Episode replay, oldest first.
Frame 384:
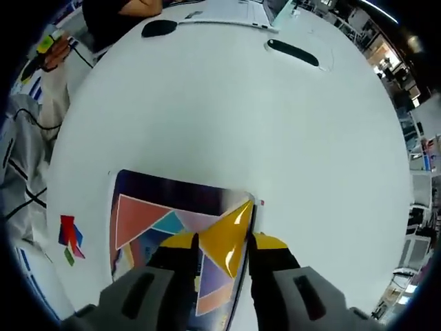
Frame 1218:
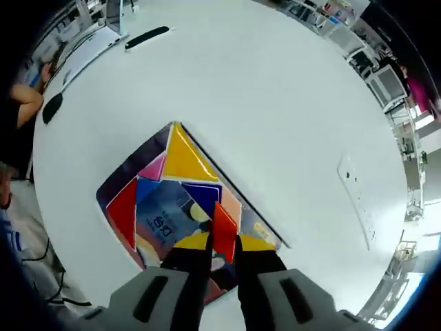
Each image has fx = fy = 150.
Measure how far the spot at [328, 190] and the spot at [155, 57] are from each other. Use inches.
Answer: 14.9
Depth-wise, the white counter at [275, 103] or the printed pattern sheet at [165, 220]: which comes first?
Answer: printed pattern sheet
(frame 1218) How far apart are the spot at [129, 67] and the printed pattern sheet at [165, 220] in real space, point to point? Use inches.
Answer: 11.0
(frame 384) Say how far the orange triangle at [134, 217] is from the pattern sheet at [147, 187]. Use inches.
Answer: 1.4
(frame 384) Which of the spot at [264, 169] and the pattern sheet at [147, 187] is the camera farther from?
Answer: spot at [264, 169]
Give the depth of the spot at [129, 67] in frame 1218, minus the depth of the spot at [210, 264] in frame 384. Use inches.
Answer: 2.8
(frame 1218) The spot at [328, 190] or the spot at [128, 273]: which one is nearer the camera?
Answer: spot at [128, 273]
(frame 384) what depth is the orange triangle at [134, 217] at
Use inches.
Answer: 4.7
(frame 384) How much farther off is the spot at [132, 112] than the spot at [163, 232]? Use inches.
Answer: 1.7
